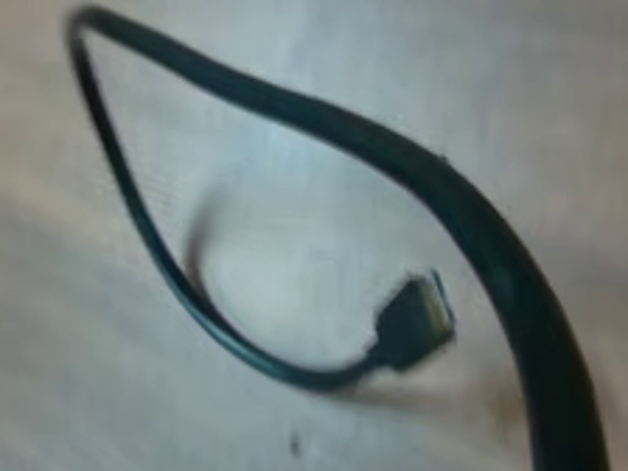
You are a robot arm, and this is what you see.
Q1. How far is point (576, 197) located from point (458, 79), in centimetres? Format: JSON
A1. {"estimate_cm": 4.7}

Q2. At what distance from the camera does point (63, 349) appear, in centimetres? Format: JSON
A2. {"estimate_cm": 28.7}

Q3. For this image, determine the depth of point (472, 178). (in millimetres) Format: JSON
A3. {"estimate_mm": 247}

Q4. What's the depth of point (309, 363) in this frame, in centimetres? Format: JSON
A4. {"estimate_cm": 25.0}

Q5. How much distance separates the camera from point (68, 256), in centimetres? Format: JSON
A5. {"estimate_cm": 29.7}

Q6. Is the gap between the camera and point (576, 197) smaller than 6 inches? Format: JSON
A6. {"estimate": false}

